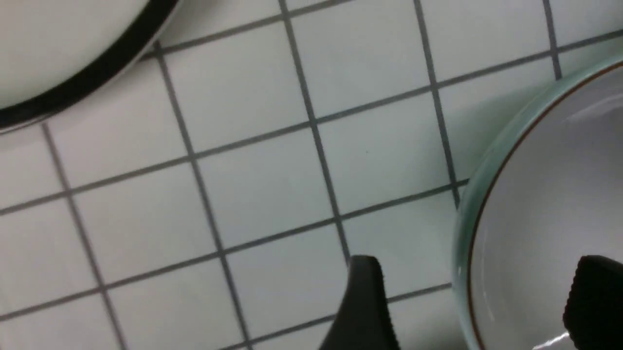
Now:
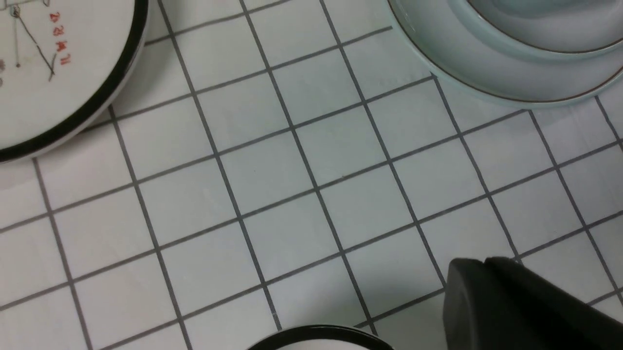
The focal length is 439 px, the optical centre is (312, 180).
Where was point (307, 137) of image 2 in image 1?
[452, 106]
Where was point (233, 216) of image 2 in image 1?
[330, 215]
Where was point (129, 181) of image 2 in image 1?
[183, 153]
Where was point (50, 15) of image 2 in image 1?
out of view
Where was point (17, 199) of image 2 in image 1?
[17, 167]
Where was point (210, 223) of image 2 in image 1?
[296, 223]
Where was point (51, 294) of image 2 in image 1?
[81, 301]
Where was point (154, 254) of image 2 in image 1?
[216, 259]
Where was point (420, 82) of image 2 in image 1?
out of view
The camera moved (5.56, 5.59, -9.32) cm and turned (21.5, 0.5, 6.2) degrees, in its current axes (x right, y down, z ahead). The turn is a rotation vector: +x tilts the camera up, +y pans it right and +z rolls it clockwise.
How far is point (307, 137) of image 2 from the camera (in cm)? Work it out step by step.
In image 1: (452, 106)
Lens distortion: small
With the camera's turn undone = (452, 106) rotated by (-21.5, -0.5, -6.2) degrees = (448, 258)
Disparity in x = 448 − 307 = 141 px
Pixels from centre = 448 − 312 = 136 px
Depth = (focal length × move right − pixels from centre × move ahead) ÷ disparity = (439 × 5.56 − 136 × (-9.32)) ÷ 141 = (2440.84 − (-1267.52)) ÷ 141 = 3708.36 ÷ 141 = 26.3 cm
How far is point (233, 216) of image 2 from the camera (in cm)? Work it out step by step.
In image 1: (330, 215)
Lens distortion: small
With the camera's turn undone = (330, 215) rotated by (-21.5, -0.5, -6.2) degrees = (342, 392)
Disparity in y = 392 − 216 = 176 px
Pixels from centre = 392 − 180 = 212 px
Depth = (focal length × move down − pixels from centre × move ahead) ÷ disparity = (439 × 5.59 − 212 × (-9.32)) ÷ 176 = (2454.01 − (-1975.84)) ÷ 176 = 4429.85 ÷ 176 = 25.2 cm
